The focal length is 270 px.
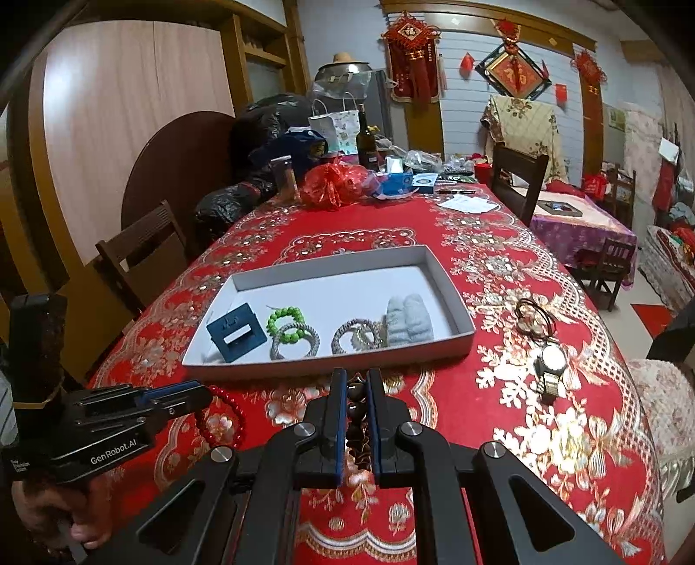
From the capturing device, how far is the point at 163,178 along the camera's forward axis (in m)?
0.906

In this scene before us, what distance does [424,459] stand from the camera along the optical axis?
62 mm

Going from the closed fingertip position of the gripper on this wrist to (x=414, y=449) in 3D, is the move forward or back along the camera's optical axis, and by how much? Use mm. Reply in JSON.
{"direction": "back", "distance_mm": 60}

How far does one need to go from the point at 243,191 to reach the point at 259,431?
3.514 feet

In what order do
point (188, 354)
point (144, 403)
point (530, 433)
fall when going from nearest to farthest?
1. point (144, 403)
2. point (530, 433)
3. point (188, 354)

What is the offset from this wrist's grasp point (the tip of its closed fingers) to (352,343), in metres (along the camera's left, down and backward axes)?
(-0.003, 0.004, -0.180)

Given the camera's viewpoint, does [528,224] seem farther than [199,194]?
No

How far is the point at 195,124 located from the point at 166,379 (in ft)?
4.693

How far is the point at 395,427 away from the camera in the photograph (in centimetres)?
8.0

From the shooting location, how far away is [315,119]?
0.937 metres

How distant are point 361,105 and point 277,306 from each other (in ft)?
3.067

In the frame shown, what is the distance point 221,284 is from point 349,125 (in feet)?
3.031

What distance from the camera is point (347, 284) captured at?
0.412m

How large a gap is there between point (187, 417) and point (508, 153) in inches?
44.07

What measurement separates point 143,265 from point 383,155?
1.020 m

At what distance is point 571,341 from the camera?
0.248 metres

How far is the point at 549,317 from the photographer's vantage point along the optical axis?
28.2cm

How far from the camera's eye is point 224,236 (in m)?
0.743

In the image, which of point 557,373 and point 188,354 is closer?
point 557,373

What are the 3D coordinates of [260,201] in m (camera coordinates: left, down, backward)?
(0.407, -0.493, -1.108)

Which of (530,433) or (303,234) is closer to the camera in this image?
(530,433)

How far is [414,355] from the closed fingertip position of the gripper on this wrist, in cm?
14.8

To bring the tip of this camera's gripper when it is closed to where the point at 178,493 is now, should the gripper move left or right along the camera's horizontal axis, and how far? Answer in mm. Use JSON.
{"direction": "left", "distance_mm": 45}

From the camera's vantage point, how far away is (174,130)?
0.912 m

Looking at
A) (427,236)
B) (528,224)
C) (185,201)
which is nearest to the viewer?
(427,236)

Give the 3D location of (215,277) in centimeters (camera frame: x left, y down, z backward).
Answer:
(29.0, -6.9, -52.5)

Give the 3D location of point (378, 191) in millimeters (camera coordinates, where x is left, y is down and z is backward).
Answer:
(-83, -337, -718)
